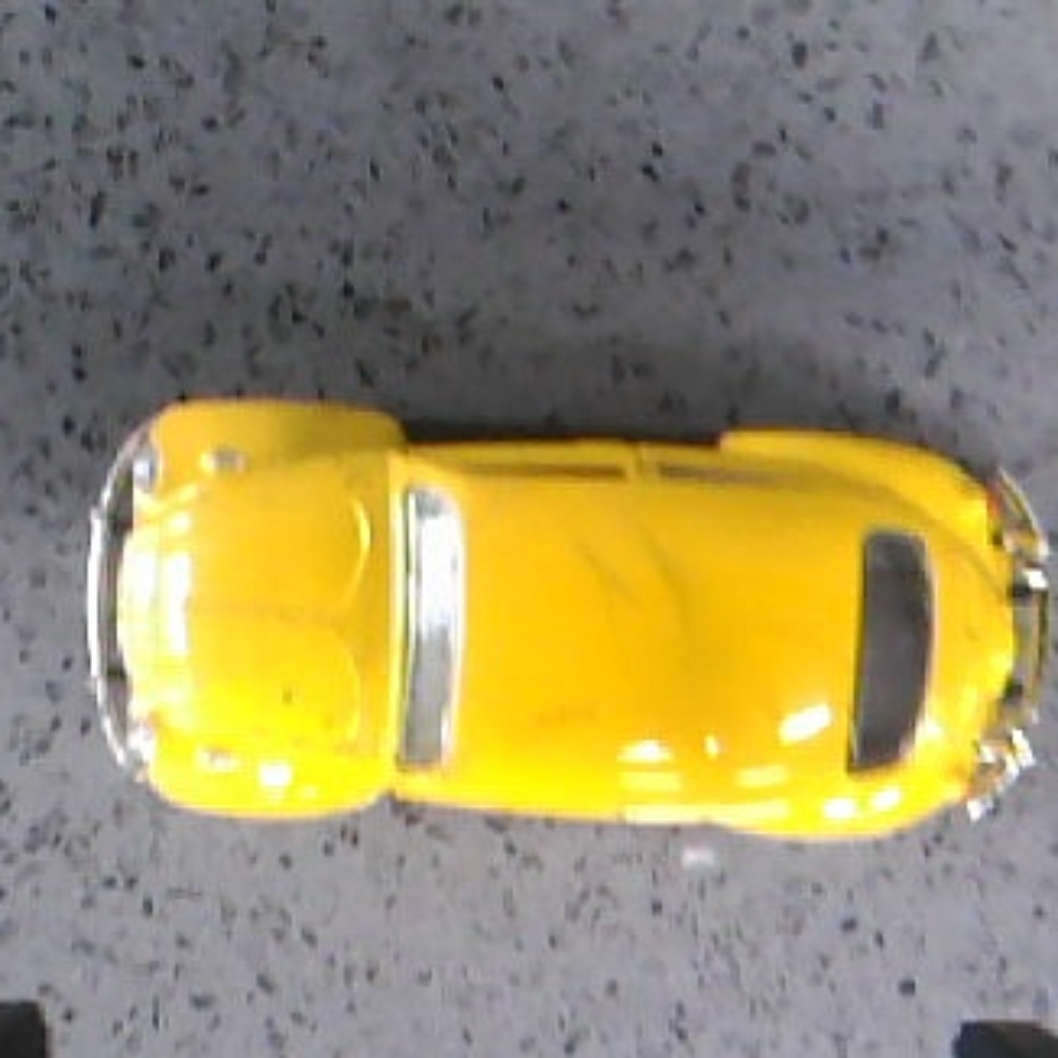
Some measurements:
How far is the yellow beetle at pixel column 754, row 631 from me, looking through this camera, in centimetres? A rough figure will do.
That's 17 cm.
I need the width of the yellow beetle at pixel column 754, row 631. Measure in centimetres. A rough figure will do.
Something like 4 cm.
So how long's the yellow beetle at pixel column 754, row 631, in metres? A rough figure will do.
Approximately 0.11 m.
